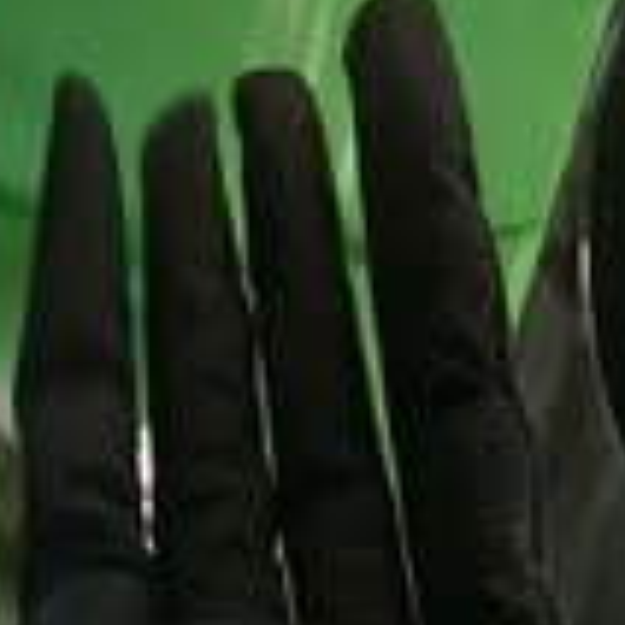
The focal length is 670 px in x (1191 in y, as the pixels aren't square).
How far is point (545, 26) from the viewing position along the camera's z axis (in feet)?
4.698

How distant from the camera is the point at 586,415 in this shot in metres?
2.543

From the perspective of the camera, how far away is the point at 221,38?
129.5cm

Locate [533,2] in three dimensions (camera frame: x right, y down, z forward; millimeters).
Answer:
(467, -369, 1418)

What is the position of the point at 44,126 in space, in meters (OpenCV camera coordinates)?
(-0.513, -0.200, 1.256)

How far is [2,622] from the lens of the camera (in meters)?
2.600

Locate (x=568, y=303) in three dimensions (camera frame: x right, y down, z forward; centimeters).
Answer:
(102.6, -2.0, 269.4)

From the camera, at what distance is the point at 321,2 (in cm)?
132.6

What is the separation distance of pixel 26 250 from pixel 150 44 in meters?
0.341

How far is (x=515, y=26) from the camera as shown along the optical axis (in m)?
1.422

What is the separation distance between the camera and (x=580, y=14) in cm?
143.8

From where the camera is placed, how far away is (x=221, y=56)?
1302 millimetres

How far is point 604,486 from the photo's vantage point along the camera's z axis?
2.416 meters
